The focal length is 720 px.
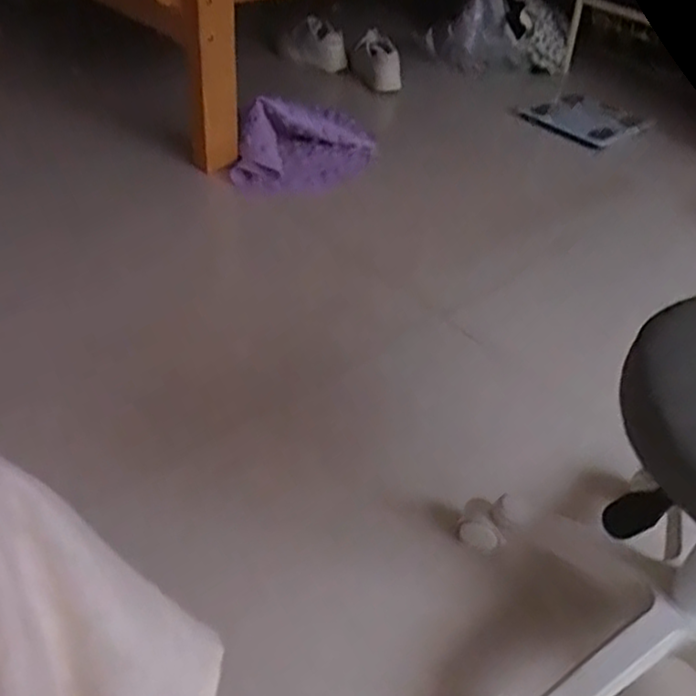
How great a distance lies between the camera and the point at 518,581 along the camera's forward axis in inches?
30.45

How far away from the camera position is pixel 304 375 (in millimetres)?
1073

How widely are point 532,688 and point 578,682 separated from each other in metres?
0.068

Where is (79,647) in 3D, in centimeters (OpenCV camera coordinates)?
(-14.4, 16.1, 38.5)

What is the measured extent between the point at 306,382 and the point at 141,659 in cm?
65.9

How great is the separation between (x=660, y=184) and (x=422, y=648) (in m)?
1.175

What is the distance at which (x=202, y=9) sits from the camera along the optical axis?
49.62 inches

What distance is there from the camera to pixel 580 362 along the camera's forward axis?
1.163m

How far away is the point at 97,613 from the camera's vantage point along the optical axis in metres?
0.395

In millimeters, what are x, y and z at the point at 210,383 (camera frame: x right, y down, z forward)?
(-200, 51, 1043)

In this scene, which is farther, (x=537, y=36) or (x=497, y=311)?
(x=537, y=36)

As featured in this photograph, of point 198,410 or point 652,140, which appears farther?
point 652,140

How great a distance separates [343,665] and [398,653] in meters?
0.059

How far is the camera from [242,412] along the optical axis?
1029 mm

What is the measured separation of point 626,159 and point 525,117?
275 mm

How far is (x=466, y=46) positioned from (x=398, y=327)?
1.125 metres

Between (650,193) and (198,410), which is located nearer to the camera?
(198,410)

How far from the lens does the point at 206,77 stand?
4.421ft

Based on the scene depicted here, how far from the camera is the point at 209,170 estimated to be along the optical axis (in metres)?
1.517

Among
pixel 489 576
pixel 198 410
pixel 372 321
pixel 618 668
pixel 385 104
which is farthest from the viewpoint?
pixel 385 104

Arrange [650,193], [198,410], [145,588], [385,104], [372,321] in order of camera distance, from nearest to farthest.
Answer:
[145,588] < [198,410] < [372,321] < [650,193] < [385,104]

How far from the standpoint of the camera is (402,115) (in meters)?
1.756

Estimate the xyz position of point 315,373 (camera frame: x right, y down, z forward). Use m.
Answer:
(-0.049, 0.038, 1.079)
